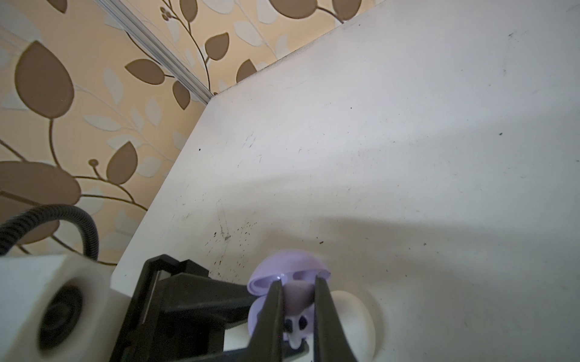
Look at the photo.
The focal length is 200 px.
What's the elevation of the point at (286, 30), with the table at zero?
4.2 cm

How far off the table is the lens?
19.1 cm

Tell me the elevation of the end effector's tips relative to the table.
10.0 cm

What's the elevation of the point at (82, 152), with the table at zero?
15.9 cm

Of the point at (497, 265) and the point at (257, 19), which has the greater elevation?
the point at (257, 19)

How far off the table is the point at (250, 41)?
6.5 cm

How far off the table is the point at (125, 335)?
11.5 cm

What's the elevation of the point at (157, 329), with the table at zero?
10.9 cm

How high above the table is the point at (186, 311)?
9.9 cm

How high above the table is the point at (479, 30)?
0.0 cm

